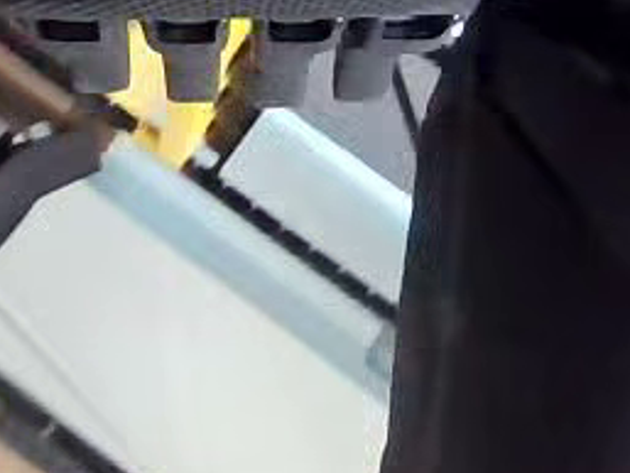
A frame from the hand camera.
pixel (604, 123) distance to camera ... 5cm
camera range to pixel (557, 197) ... 6cm
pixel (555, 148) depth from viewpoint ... 6cm
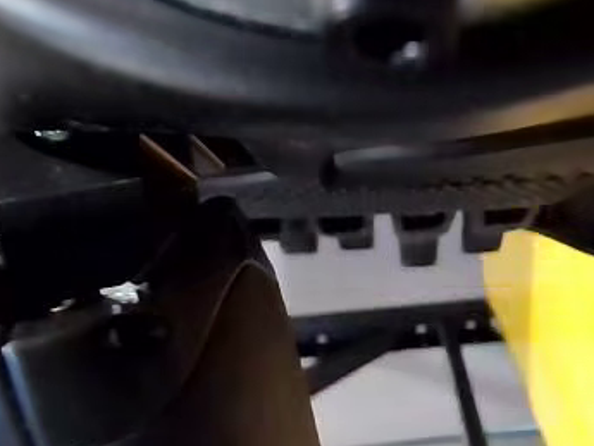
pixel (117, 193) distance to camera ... 7cm
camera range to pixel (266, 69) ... 5cm
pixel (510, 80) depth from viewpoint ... 5cm
